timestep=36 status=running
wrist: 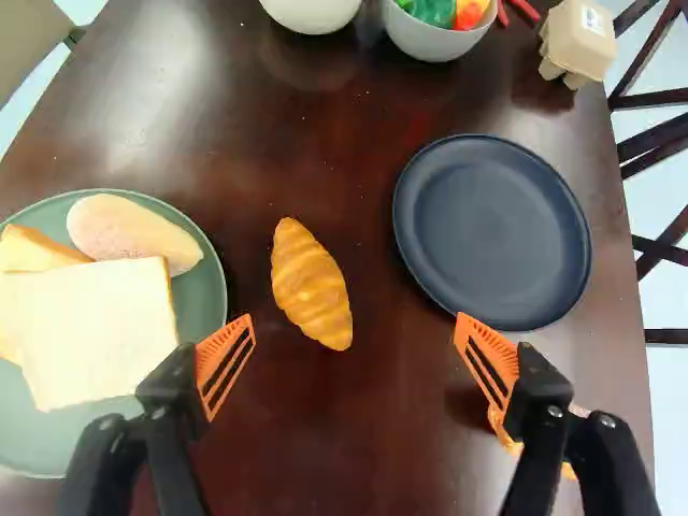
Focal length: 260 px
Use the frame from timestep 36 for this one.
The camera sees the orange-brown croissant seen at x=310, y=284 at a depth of 0.23 m.
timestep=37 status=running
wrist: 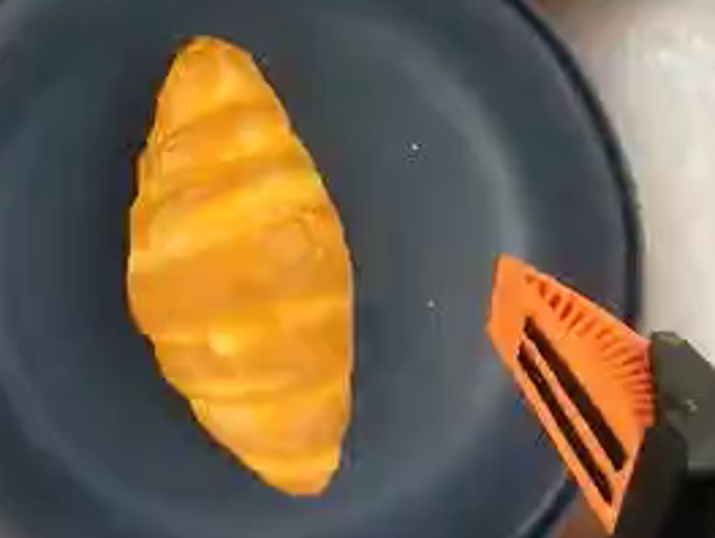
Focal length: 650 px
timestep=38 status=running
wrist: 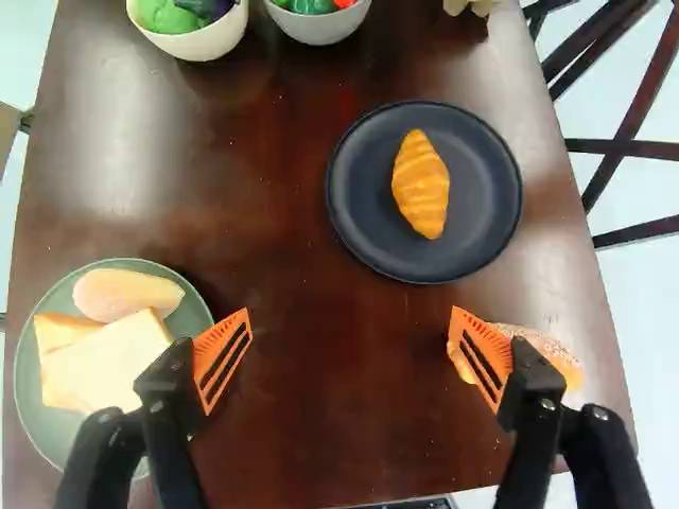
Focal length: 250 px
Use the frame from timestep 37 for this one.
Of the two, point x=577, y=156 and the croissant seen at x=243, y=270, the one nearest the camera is the croissant seen at x=243, y=270.
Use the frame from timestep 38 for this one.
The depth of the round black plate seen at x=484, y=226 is 0.33 m.
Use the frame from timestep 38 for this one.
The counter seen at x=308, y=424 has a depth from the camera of 0.30 m.
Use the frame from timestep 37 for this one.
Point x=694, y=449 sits 0.12 m from the camera.
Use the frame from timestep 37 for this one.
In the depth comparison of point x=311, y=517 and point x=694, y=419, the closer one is point x=694, y=419.
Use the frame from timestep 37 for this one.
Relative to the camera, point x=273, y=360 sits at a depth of 0.19 m.
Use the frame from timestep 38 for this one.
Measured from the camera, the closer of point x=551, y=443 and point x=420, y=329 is point x=551, y=443.
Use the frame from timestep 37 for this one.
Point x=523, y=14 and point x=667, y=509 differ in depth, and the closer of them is point x=667, y=509.
